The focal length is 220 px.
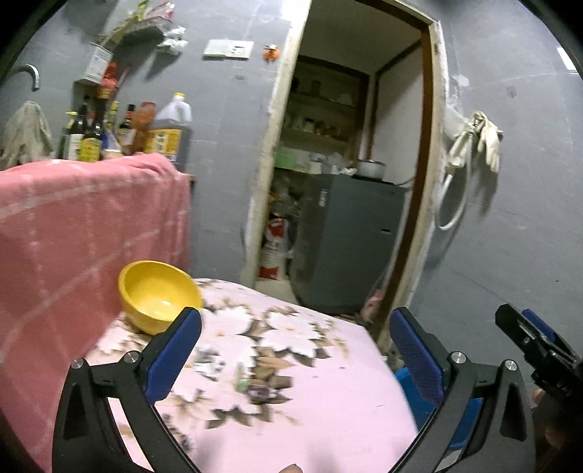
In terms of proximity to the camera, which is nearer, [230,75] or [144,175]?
[144,175]

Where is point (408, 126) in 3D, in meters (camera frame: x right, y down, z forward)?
(0.782, -0.801, 1.210)

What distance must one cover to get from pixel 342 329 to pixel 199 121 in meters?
0.744

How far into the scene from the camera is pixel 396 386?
28.8cm

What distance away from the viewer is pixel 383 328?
1017 millimetres

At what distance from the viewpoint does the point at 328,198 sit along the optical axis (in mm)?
1154

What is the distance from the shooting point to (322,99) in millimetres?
1764

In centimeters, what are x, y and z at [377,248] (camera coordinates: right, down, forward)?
(50.3, 2.0, 126.1)

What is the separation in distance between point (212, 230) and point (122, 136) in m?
0.474

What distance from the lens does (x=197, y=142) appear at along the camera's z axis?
25.26 inches

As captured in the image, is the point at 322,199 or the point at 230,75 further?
the point at 322,199

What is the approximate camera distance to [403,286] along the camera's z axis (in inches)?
37.39

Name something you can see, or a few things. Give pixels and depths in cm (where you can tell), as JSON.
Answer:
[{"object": "pink towel", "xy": [83, 233]}, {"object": "basin", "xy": [405, 382], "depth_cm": 41.2}, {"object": "yellow bowl", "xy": [159, 297], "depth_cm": 33.8}, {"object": "pink floral cloth", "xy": [328, 400], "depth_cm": 25.1}]

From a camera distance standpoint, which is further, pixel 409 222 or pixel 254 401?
pixel 409 222

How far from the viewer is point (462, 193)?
2.387 ft

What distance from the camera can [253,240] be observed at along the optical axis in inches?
30.47

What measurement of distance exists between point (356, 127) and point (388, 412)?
84.12 inches

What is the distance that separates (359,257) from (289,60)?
3.479 feet
